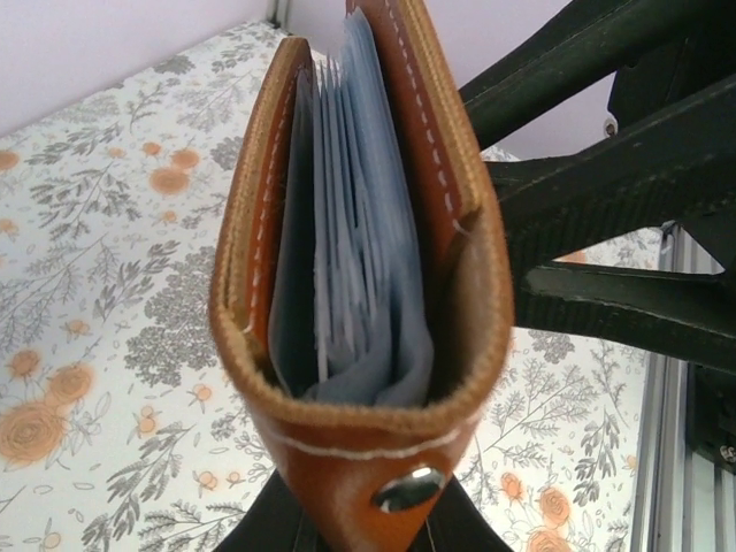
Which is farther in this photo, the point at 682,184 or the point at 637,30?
the point at 637,30

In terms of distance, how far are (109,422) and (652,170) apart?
394mm

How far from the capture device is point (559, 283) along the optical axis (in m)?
0.087

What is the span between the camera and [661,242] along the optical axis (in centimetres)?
70.7

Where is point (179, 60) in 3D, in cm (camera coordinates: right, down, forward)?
(-25.5, -29.2, 66.3)

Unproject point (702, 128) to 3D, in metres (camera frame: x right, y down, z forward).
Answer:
(0.044, -0.019, 0.066)

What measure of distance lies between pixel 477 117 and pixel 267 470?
34.5cm

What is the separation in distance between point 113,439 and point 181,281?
151mm

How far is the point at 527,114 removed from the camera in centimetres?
9.4

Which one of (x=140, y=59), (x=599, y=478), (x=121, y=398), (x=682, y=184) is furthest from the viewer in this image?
(x=140, y=59)

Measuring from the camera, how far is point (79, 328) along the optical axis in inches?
15.73

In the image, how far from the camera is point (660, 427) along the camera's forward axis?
502mm

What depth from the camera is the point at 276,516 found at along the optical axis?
2.38 inches

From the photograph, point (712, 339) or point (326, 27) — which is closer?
point (712, 339)

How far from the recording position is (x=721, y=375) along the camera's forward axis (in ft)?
1.734

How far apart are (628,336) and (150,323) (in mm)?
405

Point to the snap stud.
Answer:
[406,489]

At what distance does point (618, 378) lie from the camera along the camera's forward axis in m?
0.526
